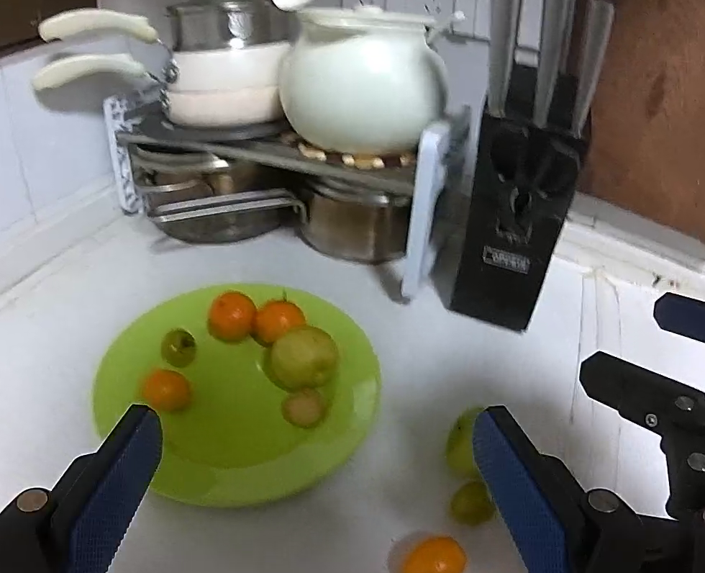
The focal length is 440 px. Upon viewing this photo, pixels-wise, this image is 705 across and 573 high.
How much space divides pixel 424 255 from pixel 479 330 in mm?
90

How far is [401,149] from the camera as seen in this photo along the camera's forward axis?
1.229 feet

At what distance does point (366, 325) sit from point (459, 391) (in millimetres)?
106

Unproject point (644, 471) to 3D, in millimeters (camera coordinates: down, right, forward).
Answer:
(146, 239, 276)

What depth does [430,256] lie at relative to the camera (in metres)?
0.450

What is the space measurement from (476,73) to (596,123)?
0.152 m

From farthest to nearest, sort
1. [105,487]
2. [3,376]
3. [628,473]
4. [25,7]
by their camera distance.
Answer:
1. [25,7]
2. [3,376]
3. [628,473]
4. [105,487]

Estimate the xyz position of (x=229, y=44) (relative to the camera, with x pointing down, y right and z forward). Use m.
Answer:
(-0.252, -0.124, 0.398)

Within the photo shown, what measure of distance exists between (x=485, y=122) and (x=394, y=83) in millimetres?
79

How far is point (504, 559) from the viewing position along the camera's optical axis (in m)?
0.228

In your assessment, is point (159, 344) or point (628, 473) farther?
point (159, 344)

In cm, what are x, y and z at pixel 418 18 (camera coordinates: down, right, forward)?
(-22.1, 5.8, 31.6)

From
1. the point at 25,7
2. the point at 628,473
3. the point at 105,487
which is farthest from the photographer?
the point at 25,7

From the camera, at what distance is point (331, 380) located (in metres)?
0.331

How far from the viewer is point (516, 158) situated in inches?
12.08

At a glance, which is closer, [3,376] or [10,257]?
[3,376]

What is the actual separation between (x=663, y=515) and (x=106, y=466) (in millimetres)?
361

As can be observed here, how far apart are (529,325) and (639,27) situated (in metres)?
0.340

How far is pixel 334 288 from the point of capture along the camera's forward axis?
0.446 metres

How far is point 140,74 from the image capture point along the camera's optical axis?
0.406 meters

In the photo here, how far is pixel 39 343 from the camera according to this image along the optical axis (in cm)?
34.4

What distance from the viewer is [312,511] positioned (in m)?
0.253

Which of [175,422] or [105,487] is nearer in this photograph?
[105,487]
